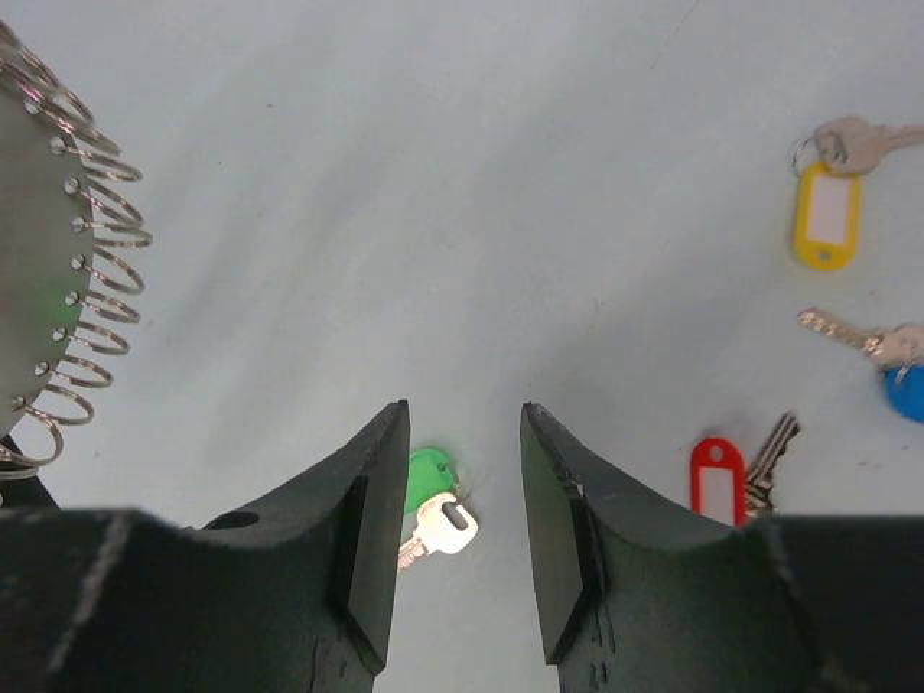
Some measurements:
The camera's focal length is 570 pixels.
On a mirror-reversed display of this view, which side of the yellow-tagged key at (829,198) would the green-tagged key at (430,477) show up on, right or left?
right
Would turning the camera left swing it away from or toward the red-tagged key at (713,454)?
away from
Suppose the green-tagged key at (430,477) got nudged directly away from the yellow-tagged key at (829,198). Would it move to the right or left in the image?
left
Which half of the photo, right or left, would you crop off to get rid of the red-tagged key at (713,454)?
right
